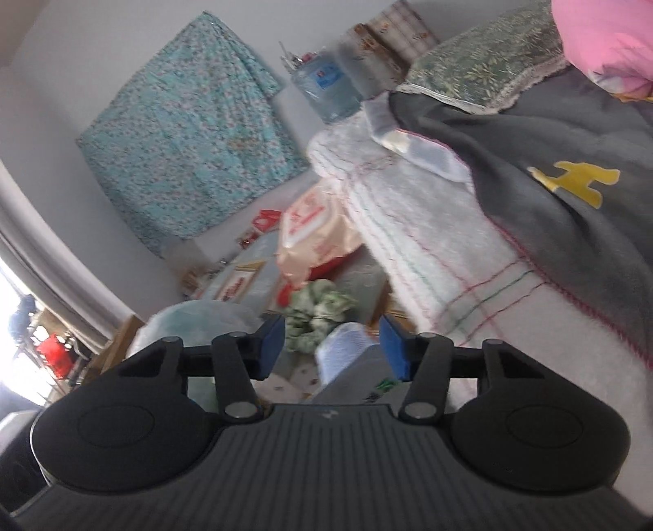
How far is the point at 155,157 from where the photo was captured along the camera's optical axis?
1.643m

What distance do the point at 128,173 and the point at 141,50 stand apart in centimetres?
81.8

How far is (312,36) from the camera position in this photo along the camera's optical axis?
55.64 inches

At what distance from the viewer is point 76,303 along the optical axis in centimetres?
132.2

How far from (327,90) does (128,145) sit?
1307 millimetres

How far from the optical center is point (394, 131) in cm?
31.6

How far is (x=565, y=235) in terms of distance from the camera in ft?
0.419

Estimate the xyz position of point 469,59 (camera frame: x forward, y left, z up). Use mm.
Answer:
(351, -201, 276)

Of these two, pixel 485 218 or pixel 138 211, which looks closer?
pixel 485 218

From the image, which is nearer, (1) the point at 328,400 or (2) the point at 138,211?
(1) the point at 328,400

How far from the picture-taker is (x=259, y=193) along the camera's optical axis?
1.843 m

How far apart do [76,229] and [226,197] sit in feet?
3.288

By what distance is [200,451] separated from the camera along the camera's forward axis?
0.043m

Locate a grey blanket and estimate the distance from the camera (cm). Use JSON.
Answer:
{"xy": [571, 135], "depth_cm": 18.4}

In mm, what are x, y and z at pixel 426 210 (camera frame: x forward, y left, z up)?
(217, -69, 28)

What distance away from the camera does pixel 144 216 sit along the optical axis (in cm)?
179.6

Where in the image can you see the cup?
[343, 347]

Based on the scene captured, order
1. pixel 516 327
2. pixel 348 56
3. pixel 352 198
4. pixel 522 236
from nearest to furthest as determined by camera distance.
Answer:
pixel 516 327
pixel 522 236
pixel 352 198
pixel 348 56

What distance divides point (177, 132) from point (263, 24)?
0.819m
